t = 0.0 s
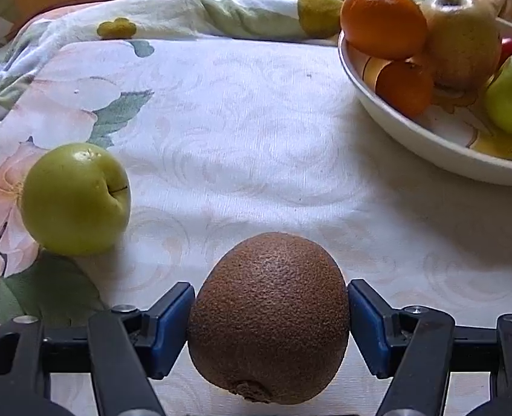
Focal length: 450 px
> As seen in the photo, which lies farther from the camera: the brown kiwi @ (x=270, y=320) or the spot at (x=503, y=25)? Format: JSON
{"result": "spot at (x=503, y=25)"}
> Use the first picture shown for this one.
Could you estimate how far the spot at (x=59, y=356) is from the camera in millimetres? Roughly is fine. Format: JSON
{"result_mm": 93}
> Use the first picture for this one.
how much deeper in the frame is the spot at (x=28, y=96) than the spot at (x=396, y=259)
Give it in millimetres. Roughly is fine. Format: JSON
{"result_mm": 86}
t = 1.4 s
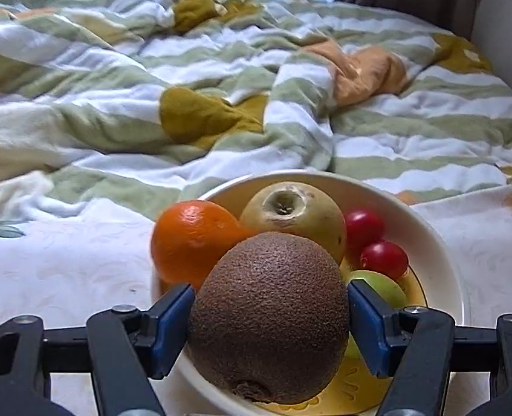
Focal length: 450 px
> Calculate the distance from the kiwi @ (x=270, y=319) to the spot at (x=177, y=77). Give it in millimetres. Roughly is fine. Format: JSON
{"result_mm": 771}
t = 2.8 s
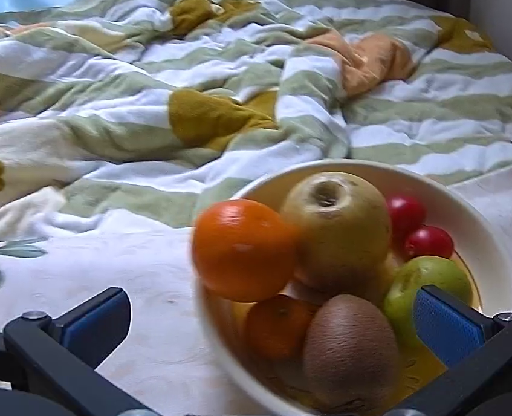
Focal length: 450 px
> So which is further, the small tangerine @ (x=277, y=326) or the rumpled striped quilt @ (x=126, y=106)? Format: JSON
{"result": "rumpled striped quilt"}
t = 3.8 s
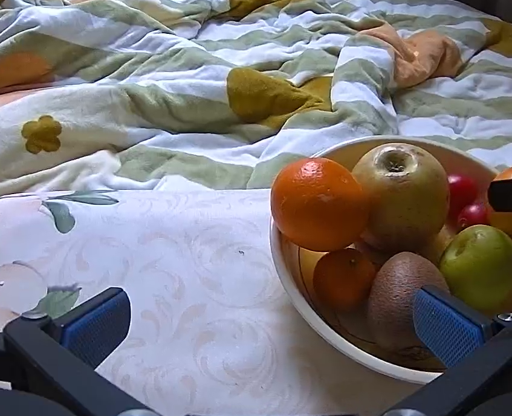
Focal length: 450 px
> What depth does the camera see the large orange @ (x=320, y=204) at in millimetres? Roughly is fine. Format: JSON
{"result_mm": 239}
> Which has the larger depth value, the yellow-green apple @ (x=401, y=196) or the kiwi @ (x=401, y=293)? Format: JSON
{"result": "yellow-green apple"}
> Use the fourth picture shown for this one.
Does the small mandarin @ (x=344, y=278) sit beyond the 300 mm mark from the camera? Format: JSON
{"result": false}
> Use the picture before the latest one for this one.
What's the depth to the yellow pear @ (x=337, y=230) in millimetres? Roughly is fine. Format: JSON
{"result_mm": 243}
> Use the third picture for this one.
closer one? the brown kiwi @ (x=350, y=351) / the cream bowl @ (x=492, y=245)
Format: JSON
{"result": "brown kiwi"}
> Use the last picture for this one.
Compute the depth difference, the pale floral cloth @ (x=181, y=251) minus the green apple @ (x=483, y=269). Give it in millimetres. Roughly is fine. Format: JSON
{"result_mm": 67}
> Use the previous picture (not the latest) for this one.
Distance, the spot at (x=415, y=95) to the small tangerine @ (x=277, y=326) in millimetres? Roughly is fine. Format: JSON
{"result_mm": 696}
